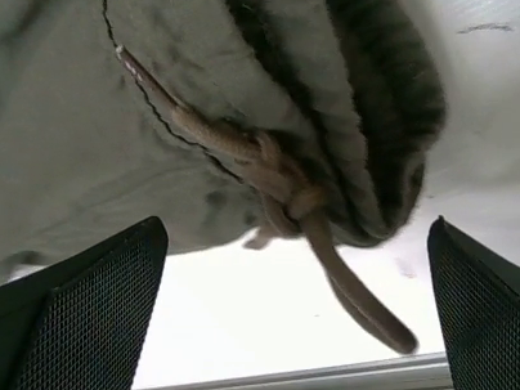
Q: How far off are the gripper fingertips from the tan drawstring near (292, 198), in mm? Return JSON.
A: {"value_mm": 12}
